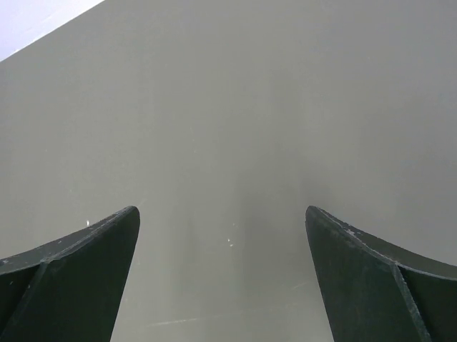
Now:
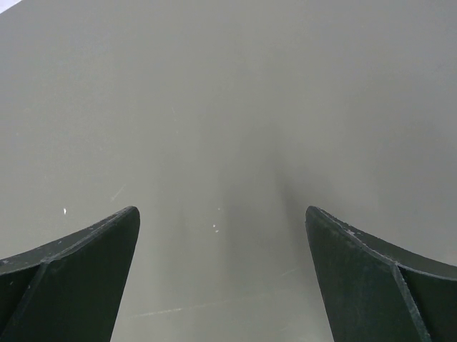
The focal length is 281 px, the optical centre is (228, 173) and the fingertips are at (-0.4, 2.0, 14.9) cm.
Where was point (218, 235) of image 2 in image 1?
[231, 246]
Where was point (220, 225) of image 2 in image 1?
[233, 236]
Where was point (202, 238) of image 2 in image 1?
[215, 248]
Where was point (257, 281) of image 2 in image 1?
[269, 293]
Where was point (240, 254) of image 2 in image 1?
[252, 265]
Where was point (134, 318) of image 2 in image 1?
[150, 326]
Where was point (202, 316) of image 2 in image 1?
[215, 326]
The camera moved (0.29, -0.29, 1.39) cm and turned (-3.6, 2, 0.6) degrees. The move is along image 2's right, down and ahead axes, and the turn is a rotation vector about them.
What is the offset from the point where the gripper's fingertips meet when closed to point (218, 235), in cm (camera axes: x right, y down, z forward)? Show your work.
Same point in image 1: (231, 246)
Lens distortion: small
Corrected for the turn = (231, 246) rotated by (3.6, -2, -0.6) degrees = (222, 227)
Shift in y = 227 − 235 = -8 px, too small to triangulate
Depth by eye ≈ 23.5 cm
Right of the camera = (x − centre x) × depth / focal length = (218 − 228) × 23.5 / 281 = -0.8 cm
Down from the camera = (y − centre y) × depth / focal length = (235 − 173) × 23.5 / 281 = 5.2 cm
Offset = (right, down, depth) − fingertips = (-0.8, 5.2, 23.5) − (-0.4, 2.0, 14.9) = (-0.4, 3.2, 8.6) cm
Between the fingers? no
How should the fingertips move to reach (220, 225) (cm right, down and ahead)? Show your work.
Same point in image 1: (233, 236)
Lens distortion: small
Corrected for the turn = (233, 236) rotated by (3.6, -2, -0.6) degrees = (224, 218)
Shift in y = 218 − 225 = -7 px, too small to triangulate
Depth by eye ≈ 23.7 cm
Right of the camera = (x − centre x) × depth / focal length = (220 − 228) × 23.7 / 281 = -0.7 cm
Down from the camera = (y − centre y) × depth / focal length = (225 − 173) × 23.7 / 281 = 4.4 cm
Offset = (right, down, depth) − fingertips = (-0.7, 4.4, 23.7) − (-0.4, 2.0, 14.9) = (-0.3, 2.4, 8.8) cm
Between the fingers? no
